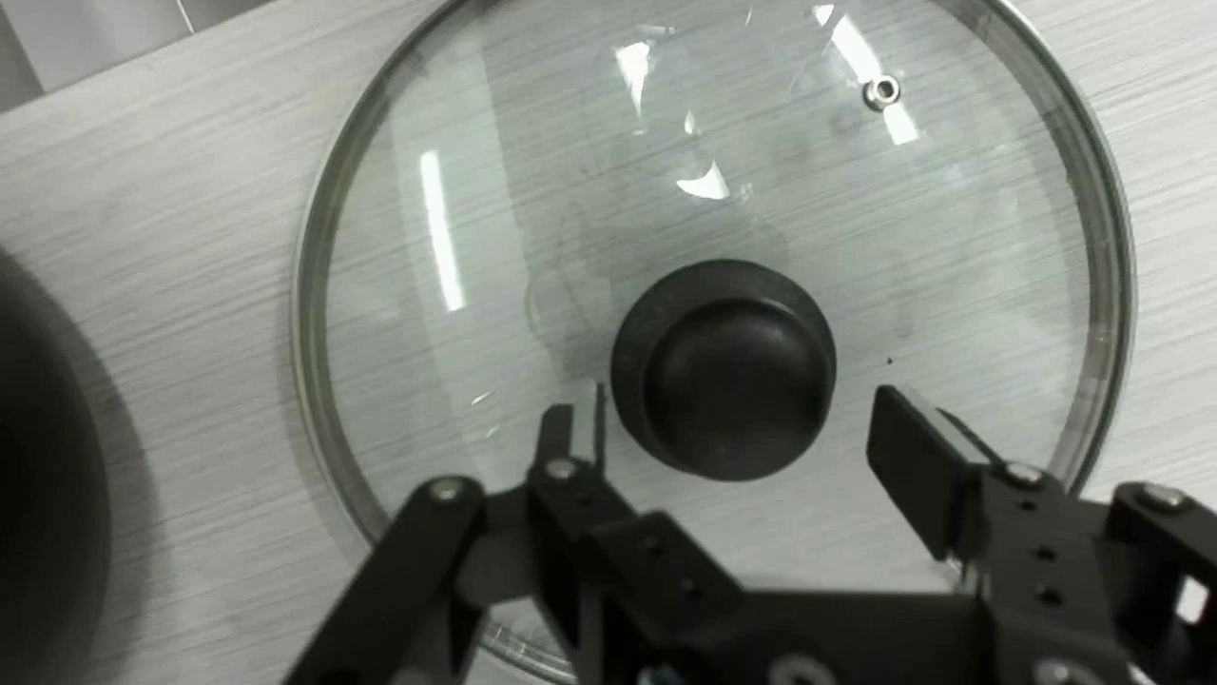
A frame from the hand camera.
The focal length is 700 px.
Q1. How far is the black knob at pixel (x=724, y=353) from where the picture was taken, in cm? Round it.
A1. 17

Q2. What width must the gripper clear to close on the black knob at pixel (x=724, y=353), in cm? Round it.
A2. 6

